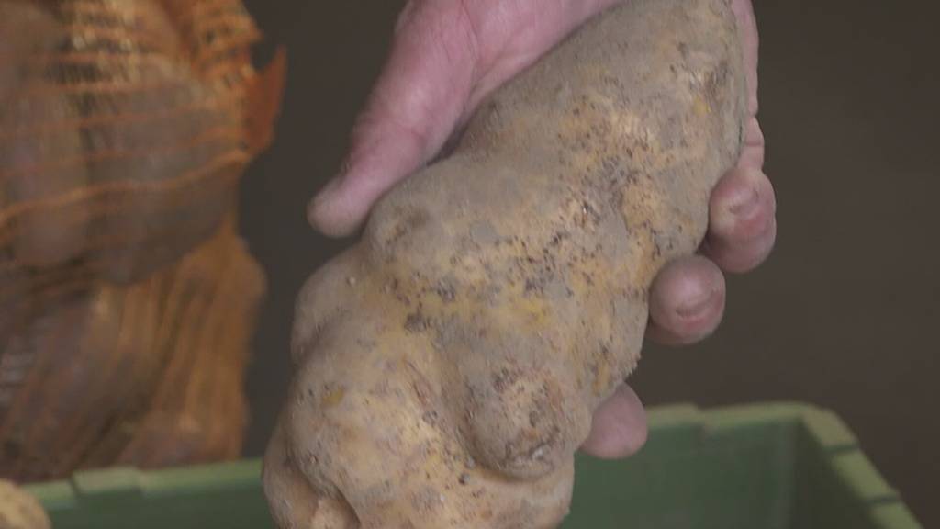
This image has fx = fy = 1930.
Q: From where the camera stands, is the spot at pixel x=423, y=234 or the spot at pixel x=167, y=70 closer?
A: The spot at pixel x=423, y=234
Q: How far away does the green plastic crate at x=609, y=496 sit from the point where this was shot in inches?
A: Roughly 37.0 inches
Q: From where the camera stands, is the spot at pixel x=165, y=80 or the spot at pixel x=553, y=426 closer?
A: The spot at pixel x=553, y=426
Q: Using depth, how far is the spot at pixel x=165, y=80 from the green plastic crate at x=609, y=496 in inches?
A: Roughly 11.6 inches
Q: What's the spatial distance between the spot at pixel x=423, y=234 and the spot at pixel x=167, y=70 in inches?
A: Roughly 11.1 inches
